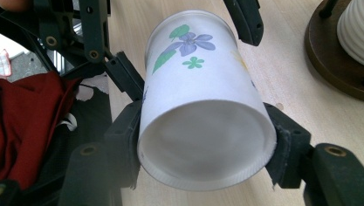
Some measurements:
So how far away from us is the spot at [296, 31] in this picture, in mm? Depth: 168 millimetres.
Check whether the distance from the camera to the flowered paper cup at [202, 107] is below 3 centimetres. no
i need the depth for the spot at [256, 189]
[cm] Maybe 13.9 centimetres.
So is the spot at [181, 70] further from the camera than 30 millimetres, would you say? yes
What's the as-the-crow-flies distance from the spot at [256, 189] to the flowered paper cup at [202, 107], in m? Approximately 0.116 metres.
